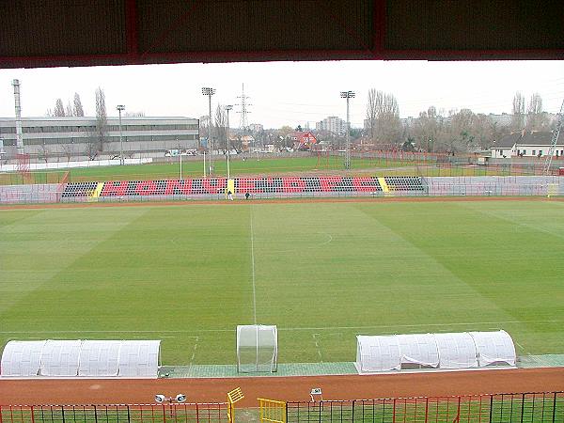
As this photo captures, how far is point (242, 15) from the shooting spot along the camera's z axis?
1318 centimetres

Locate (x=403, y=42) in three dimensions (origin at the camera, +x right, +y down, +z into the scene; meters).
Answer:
(2.83, -3.92, 13.59)

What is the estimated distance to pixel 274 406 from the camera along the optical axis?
13.2 metres

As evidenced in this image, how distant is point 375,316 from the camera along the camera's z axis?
19547 mm

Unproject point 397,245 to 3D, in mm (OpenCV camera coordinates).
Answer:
(5995, 1786, 30422)

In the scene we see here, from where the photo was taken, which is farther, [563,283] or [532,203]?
[532,203]

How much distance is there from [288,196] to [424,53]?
41745mm

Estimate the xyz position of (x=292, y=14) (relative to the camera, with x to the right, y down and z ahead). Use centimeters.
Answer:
(25, -447, 1326)

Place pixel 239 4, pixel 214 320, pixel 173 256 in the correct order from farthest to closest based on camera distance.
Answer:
pixel 173 256, pixel 214 320, pixel 239 4

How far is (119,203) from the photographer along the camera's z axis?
52281mm

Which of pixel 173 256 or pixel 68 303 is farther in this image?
pixel 173 256

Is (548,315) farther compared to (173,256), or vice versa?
(173,256)

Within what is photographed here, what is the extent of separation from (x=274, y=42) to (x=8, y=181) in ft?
203

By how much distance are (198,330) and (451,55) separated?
11.0 metres

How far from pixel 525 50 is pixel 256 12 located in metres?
6.41

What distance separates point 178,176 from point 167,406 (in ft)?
203

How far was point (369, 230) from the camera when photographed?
115 feet

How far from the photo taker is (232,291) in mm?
22547

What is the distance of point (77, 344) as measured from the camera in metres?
15.3

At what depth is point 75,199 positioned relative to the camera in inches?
2167

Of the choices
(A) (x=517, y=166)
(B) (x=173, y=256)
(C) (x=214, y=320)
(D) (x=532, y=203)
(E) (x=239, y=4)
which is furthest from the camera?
(A) (x=517, y=166)

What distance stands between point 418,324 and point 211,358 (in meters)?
6.84

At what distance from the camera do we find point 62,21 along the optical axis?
42.8 feet
